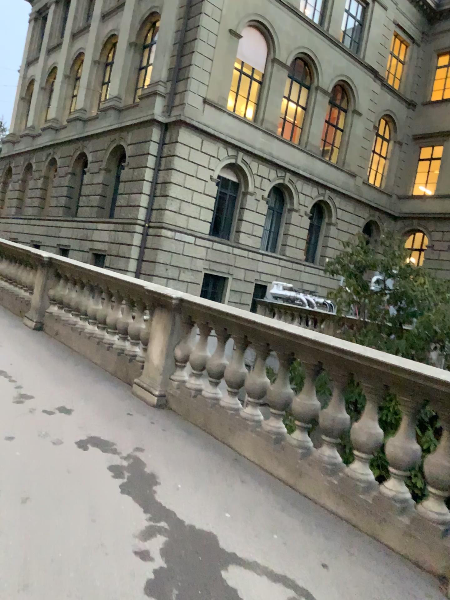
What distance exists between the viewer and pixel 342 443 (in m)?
3.38

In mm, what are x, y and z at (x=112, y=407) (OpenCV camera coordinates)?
(-977, 1000, 4406)

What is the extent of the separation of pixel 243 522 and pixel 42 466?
1283 mm

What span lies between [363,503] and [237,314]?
1.62 meters

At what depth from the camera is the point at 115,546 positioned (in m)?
2.43

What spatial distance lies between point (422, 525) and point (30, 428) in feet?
8.70

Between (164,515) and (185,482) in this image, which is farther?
(185,482)

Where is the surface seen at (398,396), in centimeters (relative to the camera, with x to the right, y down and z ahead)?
(103, 61, 299)

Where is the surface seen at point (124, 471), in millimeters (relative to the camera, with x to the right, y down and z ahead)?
(-643, 1142, 3238)

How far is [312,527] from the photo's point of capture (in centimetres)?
294

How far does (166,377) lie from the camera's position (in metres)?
4.68

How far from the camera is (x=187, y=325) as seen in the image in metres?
4.58

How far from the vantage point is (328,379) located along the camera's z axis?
344cm

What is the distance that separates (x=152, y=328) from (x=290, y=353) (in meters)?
1.63

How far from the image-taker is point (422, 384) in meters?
2.79

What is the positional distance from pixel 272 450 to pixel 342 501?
0.65 meters

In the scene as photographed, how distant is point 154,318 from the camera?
15.7ft

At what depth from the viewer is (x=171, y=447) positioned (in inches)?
148

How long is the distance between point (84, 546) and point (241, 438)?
164 cm
